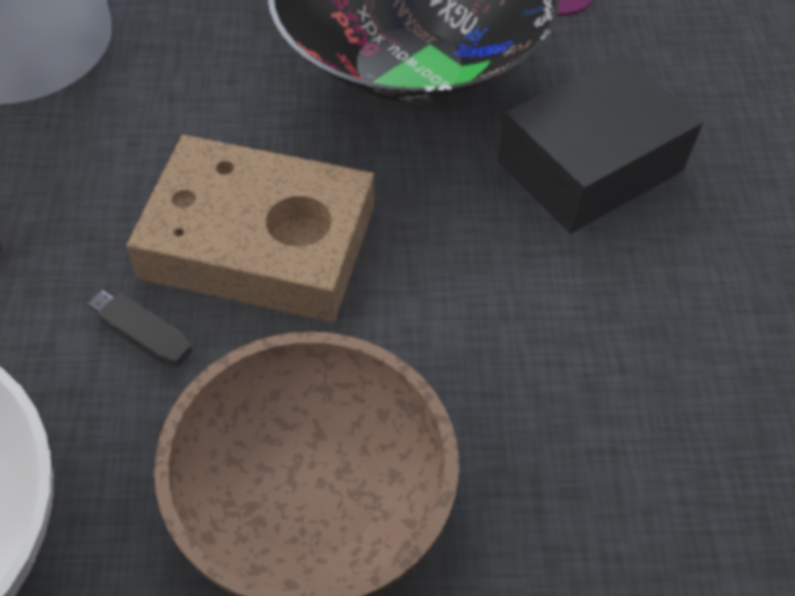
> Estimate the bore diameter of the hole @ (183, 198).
approx. 1 cm
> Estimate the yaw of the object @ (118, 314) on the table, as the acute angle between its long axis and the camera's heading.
approx. 58 deg
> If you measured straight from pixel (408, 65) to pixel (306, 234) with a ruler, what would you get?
approx. 10 cm
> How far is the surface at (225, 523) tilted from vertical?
approx. 63 deg
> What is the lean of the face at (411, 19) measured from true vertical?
approx. 47 deg
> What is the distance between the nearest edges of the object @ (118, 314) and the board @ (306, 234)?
approx. 1 cm
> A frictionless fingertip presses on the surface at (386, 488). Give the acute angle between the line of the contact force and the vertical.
approx. 22 deg
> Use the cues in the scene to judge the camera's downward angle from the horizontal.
approx. 54 deg
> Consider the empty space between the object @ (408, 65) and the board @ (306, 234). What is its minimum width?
approx. 3 cm
